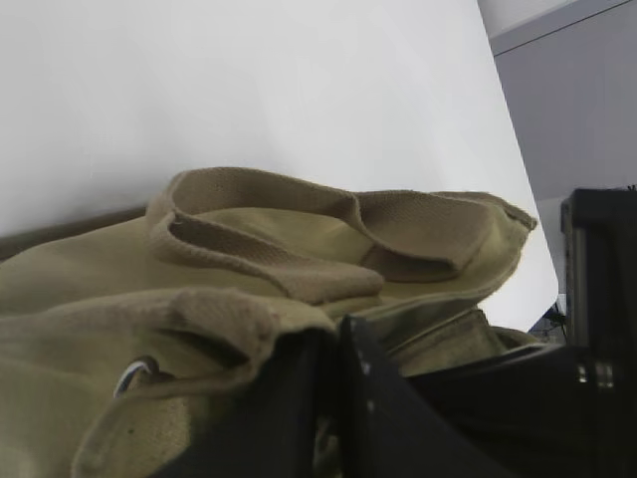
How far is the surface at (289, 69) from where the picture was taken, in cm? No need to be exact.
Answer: 33 cm from the camera.
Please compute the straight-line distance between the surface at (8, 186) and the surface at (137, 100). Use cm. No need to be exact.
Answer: Looks like 7 cm.
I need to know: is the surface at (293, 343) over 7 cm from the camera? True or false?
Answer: True
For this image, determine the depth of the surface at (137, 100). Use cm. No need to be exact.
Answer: I'd say 25 cm.
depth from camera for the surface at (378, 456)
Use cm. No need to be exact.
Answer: Maybe 7 cm.
